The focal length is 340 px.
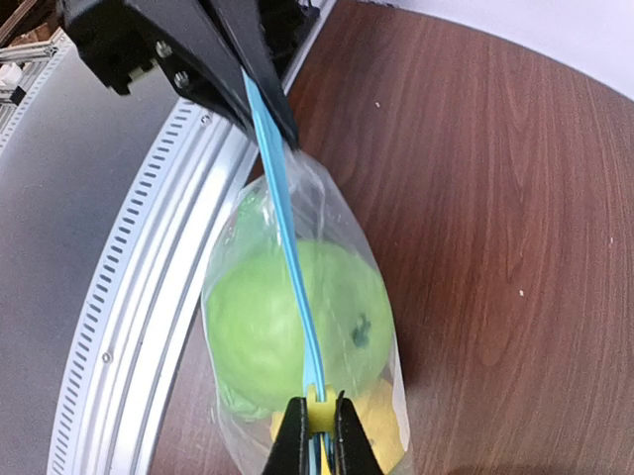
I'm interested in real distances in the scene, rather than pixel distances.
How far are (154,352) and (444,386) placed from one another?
10.44 inches

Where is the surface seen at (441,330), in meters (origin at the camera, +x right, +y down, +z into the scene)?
(0.104, 0.083, 0.274)

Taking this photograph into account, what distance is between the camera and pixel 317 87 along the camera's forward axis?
35.8cm

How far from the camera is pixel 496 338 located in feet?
0.879

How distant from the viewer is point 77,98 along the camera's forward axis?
383mm

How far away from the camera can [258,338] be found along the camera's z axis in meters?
0.106

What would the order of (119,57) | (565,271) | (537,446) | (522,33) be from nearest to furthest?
(119,57), (537,446), (565,271), (522,33)

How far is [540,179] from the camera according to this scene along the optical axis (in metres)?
0.314

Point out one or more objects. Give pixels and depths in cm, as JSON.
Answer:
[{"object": "apple", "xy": [260, 332], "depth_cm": 10.6}, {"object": "yellow slider", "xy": [319, 414], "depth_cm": 8.0}]

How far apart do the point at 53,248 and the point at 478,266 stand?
1.527 ft

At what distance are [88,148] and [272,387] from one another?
40.9 cm

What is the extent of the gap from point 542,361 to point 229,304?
0.298 m

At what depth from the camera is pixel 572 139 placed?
1.079 ft

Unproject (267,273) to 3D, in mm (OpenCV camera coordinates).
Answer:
(-18, 13, 110)

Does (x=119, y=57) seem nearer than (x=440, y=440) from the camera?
Yes

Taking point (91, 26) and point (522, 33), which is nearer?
point (91, 26)

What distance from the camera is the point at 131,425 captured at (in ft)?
0.832

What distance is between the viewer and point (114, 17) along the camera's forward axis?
8.6 centimetres
